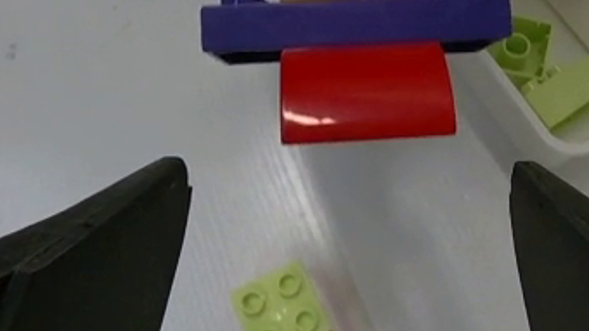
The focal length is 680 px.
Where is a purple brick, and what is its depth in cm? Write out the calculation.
Pixel: (246, 28)
Endpoints: (201, 26), (510, 9)
Span in pixels = √((510 - 201)² + (26 - 9)²) = 309 px
Actual span ≈ 6.3 cm
Depth = focal length · actual span / span in pixels = 680 · 6.3 / 309 = 13.9 cm
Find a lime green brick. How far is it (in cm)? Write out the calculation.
Pixel: (278, 309)
Endpoints: (244, 330), (316, 295)
Span in pixels = √((316 - 244)² + (330 - 295)²) = 80 px
Actual span ≈ 3.1 cm
Depth = focal length · actual span / span in pixels = 680 · 3.1 / 80 = 26.4 cm
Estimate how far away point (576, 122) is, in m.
0.324
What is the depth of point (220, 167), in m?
0.329
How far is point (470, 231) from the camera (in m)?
0.320
